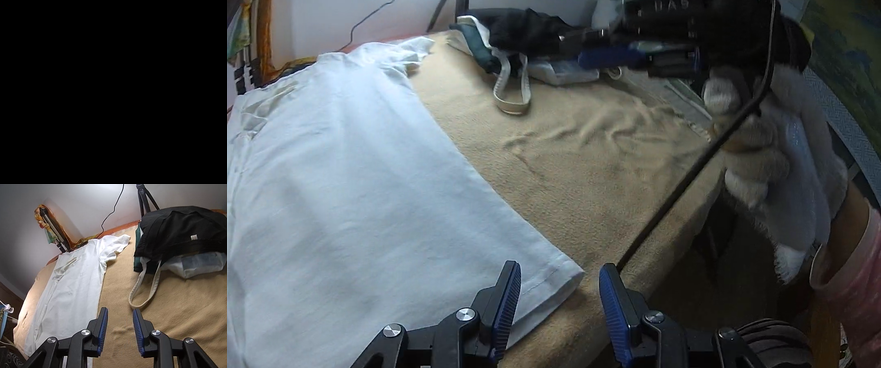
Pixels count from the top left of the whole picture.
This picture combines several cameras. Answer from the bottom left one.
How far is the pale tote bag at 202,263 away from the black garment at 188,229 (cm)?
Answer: 7.2 centimeters
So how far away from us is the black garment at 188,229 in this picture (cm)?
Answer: 17.3 centimeters
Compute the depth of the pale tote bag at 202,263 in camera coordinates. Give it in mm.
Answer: 166 millimeters
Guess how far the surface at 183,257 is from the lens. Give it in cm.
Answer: 18.7 centimeters
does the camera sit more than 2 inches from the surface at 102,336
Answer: yes
